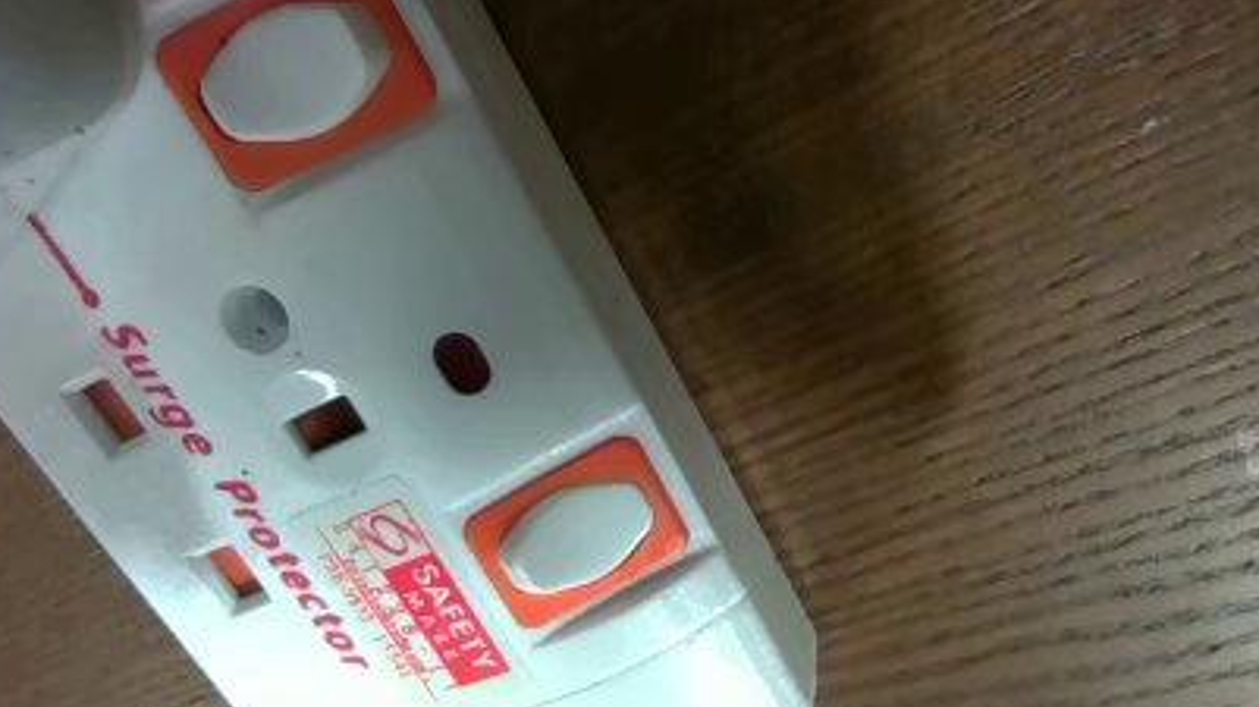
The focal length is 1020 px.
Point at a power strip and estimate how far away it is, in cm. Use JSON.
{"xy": [277, 303], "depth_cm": 10.3}
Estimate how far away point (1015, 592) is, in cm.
14.0
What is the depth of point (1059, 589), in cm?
13.9
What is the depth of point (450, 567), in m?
0.114
